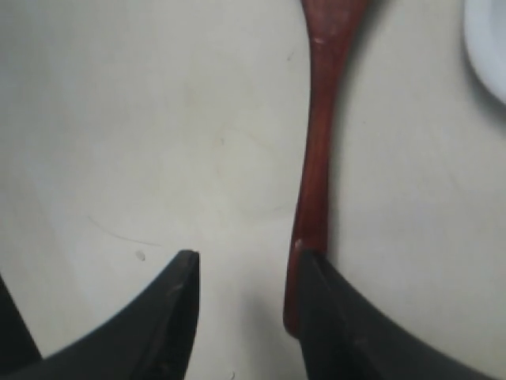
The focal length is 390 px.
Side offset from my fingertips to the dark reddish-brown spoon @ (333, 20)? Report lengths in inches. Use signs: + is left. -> -1.0
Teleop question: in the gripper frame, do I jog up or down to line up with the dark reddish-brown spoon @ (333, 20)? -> up
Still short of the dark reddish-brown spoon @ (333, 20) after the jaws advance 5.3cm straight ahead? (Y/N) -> N.
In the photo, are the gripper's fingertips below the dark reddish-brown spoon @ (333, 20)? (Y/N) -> Y.
